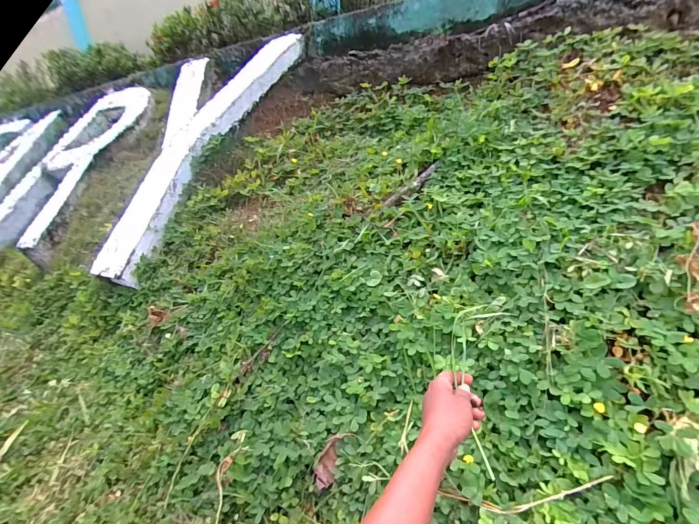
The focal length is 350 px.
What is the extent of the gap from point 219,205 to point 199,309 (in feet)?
1.555

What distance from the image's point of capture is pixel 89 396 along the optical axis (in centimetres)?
102.8

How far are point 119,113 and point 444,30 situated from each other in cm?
189.3

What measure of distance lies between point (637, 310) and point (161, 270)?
1367mm

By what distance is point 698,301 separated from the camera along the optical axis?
55.2 cm

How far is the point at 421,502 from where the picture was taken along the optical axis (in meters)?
0.318

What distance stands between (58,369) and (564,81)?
1.845 meters

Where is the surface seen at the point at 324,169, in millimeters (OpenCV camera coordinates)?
(-92, -339, 1277)

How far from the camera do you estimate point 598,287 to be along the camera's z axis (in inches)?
25.82

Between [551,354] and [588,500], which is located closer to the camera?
[588,500]

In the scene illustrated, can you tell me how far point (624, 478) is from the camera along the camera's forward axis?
52.1cm

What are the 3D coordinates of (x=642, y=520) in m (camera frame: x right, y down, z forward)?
(0.408, 0.360, 0.485)

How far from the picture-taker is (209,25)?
215.7 centimetres

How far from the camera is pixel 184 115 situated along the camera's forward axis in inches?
61.85

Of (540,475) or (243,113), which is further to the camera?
(243,113)

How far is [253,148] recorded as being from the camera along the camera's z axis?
1447 mm

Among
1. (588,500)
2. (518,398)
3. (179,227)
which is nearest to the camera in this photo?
(588,500)

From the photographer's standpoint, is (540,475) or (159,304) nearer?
(540,475)

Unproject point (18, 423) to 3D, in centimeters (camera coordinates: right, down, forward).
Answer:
(-96.6, 47.1, 101.6)

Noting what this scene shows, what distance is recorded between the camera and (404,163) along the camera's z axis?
3.515 ft

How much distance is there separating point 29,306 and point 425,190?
1.638 metres

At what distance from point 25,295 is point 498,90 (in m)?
2.041

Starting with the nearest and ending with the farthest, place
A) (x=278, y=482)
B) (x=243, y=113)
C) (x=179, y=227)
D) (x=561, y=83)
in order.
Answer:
(x=278, y=482), (x=561, y=83), (x=179, y=227), (x=243, y=113)
